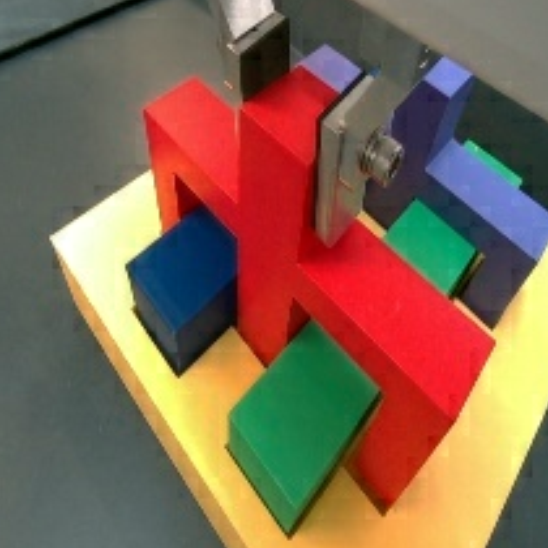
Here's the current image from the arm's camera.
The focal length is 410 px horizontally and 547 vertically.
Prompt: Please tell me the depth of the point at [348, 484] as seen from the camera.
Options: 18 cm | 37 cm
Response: 18 cm

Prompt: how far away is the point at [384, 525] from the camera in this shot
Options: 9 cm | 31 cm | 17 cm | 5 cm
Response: 17 cm

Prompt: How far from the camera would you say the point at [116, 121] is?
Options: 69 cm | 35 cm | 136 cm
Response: 35 cm

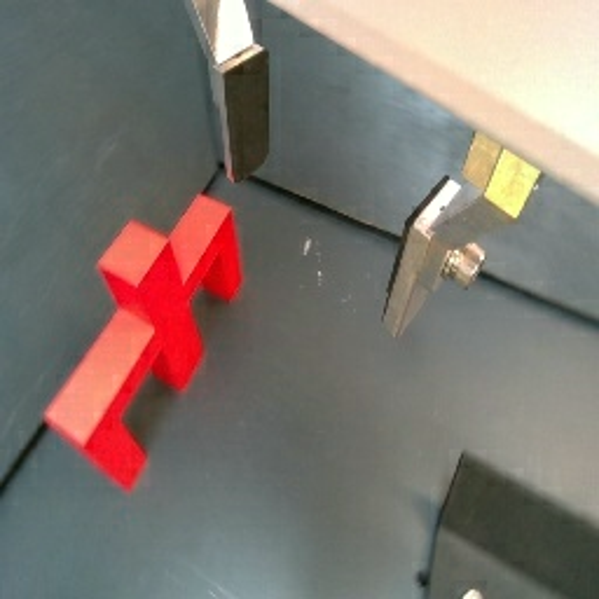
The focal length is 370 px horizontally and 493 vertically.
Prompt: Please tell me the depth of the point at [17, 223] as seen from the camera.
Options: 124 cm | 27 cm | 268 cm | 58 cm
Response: 27 cm

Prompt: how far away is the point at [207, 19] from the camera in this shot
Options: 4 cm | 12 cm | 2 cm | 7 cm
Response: 12 cm

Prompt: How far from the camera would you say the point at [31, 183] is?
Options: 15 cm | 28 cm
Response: 28 cm

